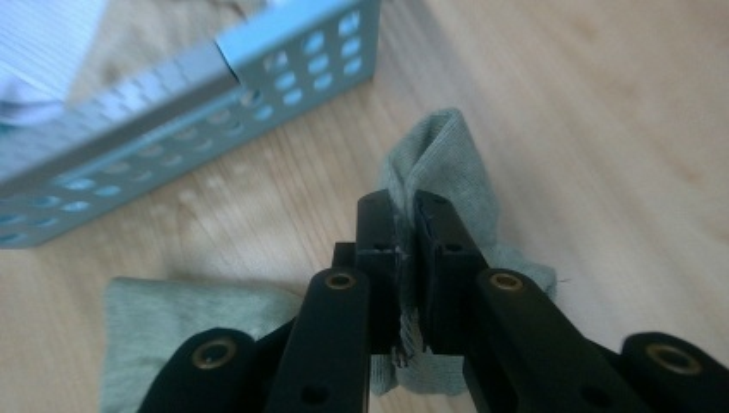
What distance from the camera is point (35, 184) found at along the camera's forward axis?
0.107 m

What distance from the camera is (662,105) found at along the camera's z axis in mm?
184

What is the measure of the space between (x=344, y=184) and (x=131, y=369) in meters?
0.127

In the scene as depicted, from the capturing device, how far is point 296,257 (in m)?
0.176

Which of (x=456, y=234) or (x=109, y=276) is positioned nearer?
(x=456, y=234)

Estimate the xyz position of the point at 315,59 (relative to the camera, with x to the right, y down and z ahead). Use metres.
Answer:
(-0.019, -0.057, 0.145)

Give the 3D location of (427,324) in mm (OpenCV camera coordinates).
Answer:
(14, 25, 80)

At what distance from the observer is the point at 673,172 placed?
0.178 metres

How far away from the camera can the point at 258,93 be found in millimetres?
149

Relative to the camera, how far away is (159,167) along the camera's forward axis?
163 mm

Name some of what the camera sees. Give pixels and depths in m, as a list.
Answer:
- grey-green sock [442,162]: 0.119 m

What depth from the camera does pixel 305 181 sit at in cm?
18.1

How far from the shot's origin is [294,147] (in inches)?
7.25

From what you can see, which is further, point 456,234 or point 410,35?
point 410,35

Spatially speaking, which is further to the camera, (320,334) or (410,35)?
(410,35)

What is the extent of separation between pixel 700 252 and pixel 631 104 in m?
0.077

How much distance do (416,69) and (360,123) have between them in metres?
0.040

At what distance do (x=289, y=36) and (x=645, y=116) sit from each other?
17.8 cm
